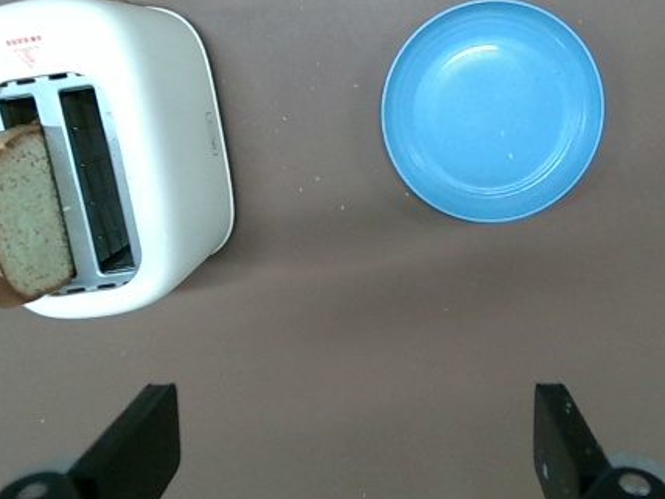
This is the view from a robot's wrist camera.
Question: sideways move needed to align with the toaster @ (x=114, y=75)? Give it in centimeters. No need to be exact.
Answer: left by 18

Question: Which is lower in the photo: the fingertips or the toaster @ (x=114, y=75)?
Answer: the fingertips

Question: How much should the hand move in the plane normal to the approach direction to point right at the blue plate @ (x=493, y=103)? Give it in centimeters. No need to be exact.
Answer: right by 10, up by 9

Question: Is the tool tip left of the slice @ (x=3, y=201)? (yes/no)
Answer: no

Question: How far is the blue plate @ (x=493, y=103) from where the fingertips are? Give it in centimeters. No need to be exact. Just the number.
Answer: 42

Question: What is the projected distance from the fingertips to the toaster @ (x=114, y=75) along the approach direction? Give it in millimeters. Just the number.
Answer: 240

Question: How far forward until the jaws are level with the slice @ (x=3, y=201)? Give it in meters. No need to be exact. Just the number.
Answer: 0.19

